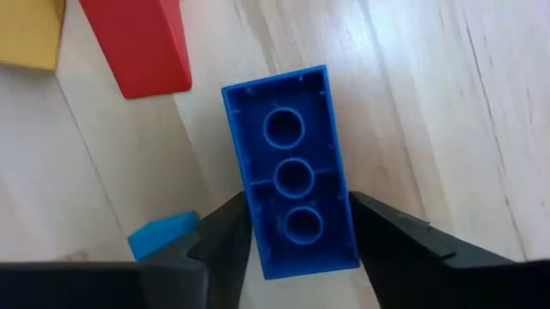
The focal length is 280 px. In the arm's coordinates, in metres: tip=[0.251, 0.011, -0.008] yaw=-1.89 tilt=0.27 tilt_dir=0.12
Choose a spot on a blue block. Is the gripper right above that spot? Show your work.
Blue block: pixel (293, 172)
Going straight down, the gripper lands at: (305, 203)
Error right in the picture ≈ -0.003 m
Error up in the picture ≈ 0.017 m
Picture right, in the arm's axes = (cos(yaw), sin(yaw)) = (cos(-1.89), sin(-1.89)) = (-0.314, -0.949)
Picture up, in the arm's axes = (-sin(yaw), cos(yaw)) = (0.949, -0.314)
Move = error right × picture right + error up × picture up = -0.003 × (-0.314, -0.949) + 0.017 × (0.949, -0.314) = (0.017, -0.002) m
Target = tip + move = (0.251, 0.011) + (0.017, -0.002) = (0.268, 0.009) m
Distance to move = √(0.017² + (-0.002)²) = 0.017 m
Lined up (within 0.02 m)? 0.017 < 0.02, so yes
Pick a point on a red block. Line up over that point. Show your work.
Red block: pixel (137, 43)
Going straight down, the gripper lands at: (305, 203)
Error right in the picture ≈ -0.060 m
Error up in the picture ≈ 0.059 m
Picture right, in the arm's axes = (cos(yaw), sin(yaw)) = (cos(-1.89), sin(-1.89)) = (-0.314, -0.949)
Picture up, in the arm's axes = (-sin(yaw), cos(yaw)) = (0.949, -0.314)
Move = error right × picture right + error up × picture up = -0.060 × (-0.314, -0.949) + 0.059 × (0.949, -0.314) = (0.075, 0.038) m
Target = tip + move = (0.251, 0.011) + (0.075, 0.038) = (0.326, 0.049) m
Distance to move = √(0.075² + 0.038²) = 0.084 m
Already lined up (within 0.02 m)? 0.084 ≥ 0.02, so no
